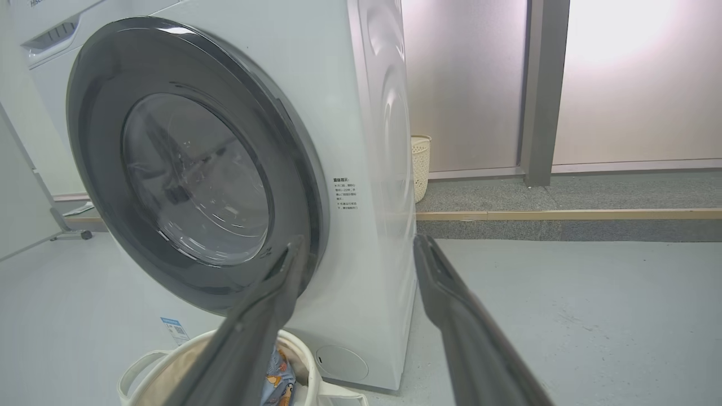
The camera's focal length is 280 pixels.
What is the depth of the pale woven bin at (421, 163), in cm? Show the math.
Actual size: about 25.8 cm
Edges: (421, 135), (421, 199)
Size in pixels = 199 - 135 = 64 px
Depth = focal length * actual size / size in pixels = 280 * 25.8 / 64 = 112.9 cm
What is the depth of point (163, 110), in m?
0.440
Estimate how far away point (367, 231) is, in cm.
40.7
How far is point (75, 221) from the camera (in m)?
1.756
